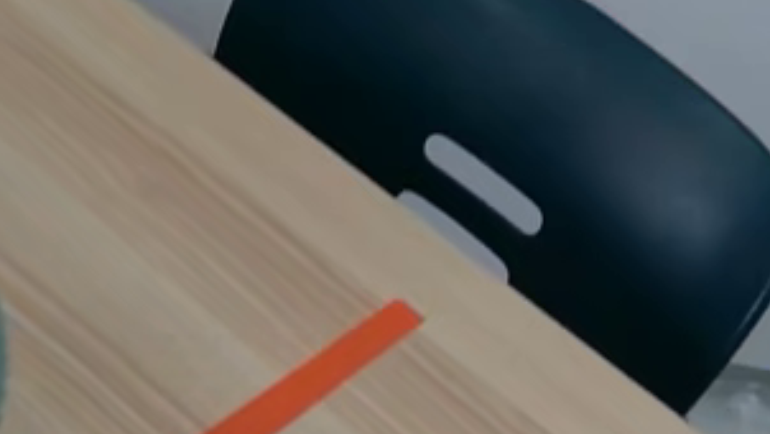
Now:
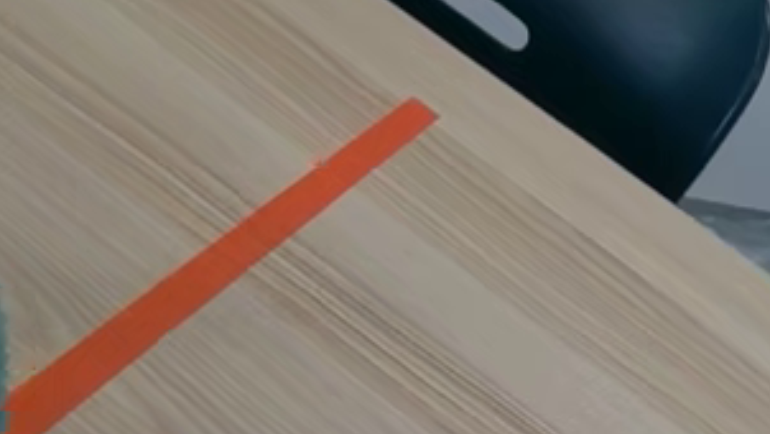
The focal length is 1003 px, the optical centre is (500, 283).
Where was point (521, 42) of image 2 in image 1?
[534, 226]
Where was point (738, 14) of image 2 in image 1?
[759, 205]
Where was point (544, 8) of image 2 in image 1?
[560, 191]
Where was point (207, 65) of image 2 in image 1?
[174, 263]
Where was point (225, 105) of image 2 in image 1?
[187, 310]
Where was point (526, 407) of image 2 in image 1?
out of view
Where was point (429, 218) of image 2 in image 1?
out of view
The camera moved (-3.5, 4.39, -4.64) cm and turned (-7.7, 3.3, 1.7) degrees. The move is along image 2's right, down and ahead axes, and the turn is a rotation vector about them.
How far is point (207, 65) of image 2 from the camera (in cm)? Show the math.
In image 1: (174, 263)
Lens distortion: small
Corrected for the turn = (174, 263) rotated by (7.7, -3.3, -1.7) degrees = (102, 136)
Parallax in x = 102 - 207 = -105 px
Pixels from centre = 102 - 500 = -398 px
Depth = (focal length * move right - pixels from centre * move ahead) / parallax = (1003 * (-3.5) - (-398) * (-4.64)) / (-105) = (-3510.5 - 1846.72) / (-105) = -5357.22 / (-105) = 51.0 cm
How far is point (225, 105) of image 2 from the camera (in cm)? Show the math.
In image 1: (187, 310)
Lens distortion: small
Corrected for the turn = (187, 310) rotated by (7.7, -3.3, -1.7) degrees = (120, 184)
Parallax in x = 120 - 225 = -105 px
Pixels from centre = 120 - 500 = -380 px
Depth = (focal length * move right - pixels from centre * move ahead) / parallax = (1003 * (-3.5) - (-380) * (-4.64)) / (-105) = (-3510.5 - 1763.2) / (-105) = -5273.7 / (-105) = 50.2 cm
